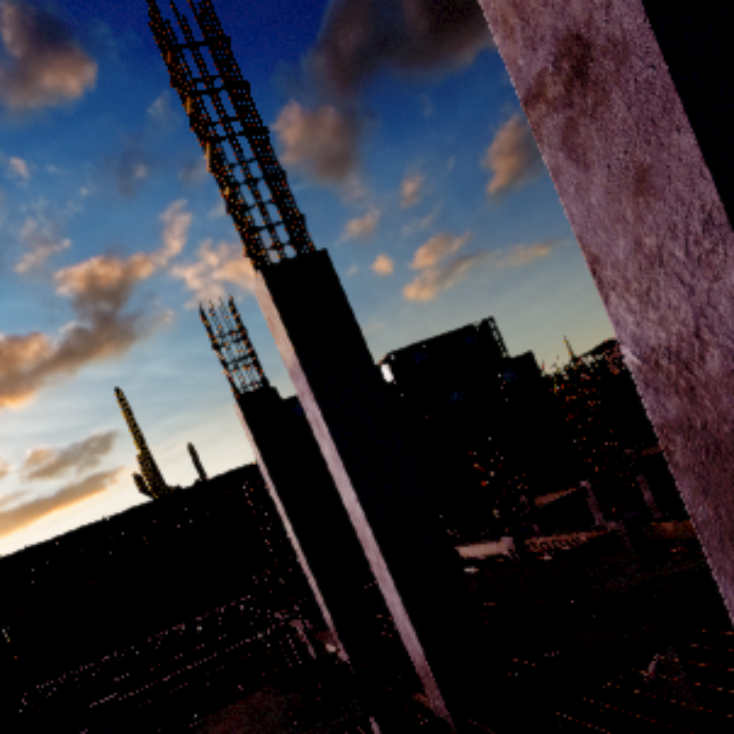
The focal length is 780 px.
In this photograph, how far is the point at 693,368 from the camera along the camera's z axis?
2.02m

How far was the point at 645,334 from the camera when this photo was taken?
218 cm

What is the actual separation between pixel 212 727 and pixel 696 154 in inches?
417

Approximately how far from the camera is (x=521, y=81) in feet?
7.92

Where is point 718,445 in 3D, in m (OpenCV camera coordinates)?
(0.96, 0.22, 2.01)

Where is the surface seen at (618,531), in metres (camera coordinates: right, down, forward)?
(4.22, 2.75, 12.31)

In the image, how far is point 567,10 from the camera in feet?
6.97

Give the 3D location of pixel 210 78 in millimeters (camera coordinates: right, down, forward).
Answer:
(-1315, -2461, 7733)

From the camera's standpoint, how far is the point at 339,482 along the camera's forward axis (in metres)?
6.92

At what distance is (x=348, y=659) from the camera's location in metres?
10.8

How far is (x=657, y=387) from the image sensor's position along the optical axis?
220 cm

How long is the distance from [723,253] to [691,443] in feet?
1.88

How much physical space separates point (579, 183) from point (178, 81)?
5947mm

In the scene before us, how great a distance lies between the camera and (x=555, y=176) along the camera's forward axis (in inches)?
93.9

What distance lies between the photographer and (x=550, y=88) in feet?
7.50

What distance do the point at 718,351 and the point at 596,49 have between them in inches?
32.0
